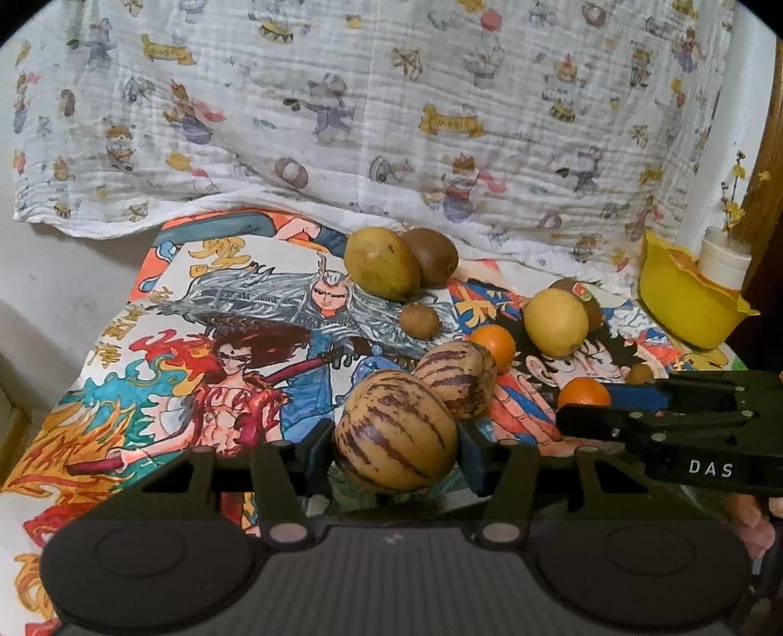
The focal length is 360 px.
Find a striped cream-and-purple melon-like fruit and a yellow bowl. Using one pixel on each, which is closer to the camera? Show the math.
Striped cream-and-purple melon-like fruit: at (394, 430), depth ≈ 12.4 cm
Yellow bowl: at (685, 303), depth ≈ 36.8 cm
Depths: 12.4 < 36.8
Closer to the camera: striped cream-and-purple melon-like fruit
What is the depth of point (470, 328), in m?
0.306
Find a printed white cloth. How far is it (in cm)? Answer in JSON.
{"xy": [391, 122], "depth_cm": 31.7}
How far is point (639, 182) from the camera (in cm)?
38.5
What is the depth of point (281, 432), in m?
0.177
